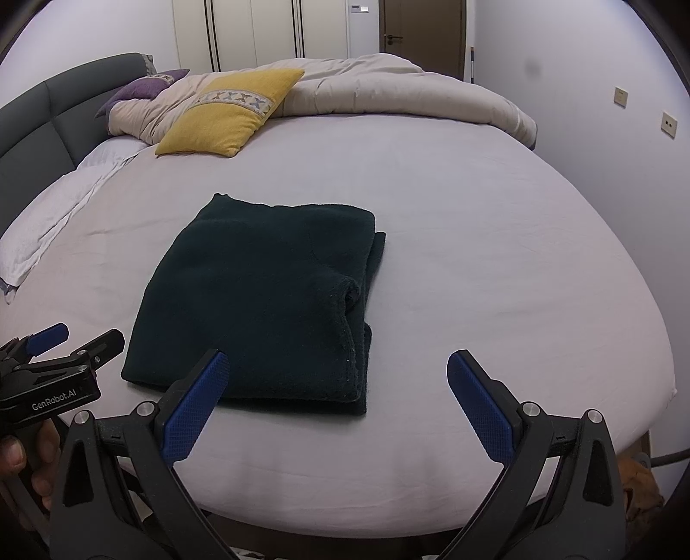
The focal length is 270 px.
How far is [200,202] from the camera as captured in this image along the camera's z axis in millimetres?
556

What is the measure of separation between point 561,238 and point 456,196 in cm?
27.6

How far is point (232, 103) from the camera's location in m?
0.749

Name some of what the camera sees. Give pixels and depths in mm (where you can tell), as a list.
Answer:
- bunched beige duvet [388, 85]: 865 mm
- yellow cushion [228, 114]: 745 mm
- dark green knitted garment [268, 302]
- pale bed sheet [496, 267]

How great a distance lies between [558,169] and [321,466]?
1.794 m

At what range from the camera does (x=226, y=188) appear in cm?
59.3

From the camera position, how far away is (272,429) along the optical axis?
9.44 inches

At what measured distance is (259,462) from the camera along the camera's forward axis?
0.701ft

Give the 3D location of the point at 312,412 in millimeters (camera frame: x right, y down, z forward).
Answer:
(-32, 146, 255)

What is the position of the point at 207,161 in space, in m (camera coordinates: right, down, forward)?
(-0.437, -0.370, 0.727)

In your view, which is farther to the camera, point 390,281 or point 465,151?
point 465,151

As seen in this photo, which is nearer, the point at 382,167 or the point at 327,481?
the point at 327,481

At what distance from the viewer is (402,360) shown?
298 millimetres

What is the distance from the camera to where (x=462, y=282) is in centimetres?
38.0

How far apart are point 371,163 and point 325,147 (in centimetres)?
17.5

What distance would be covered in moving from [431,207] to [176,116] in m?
1.116

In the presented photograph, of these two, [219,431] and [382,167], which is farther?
[382,167]

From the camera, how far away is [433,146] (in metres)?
0.728
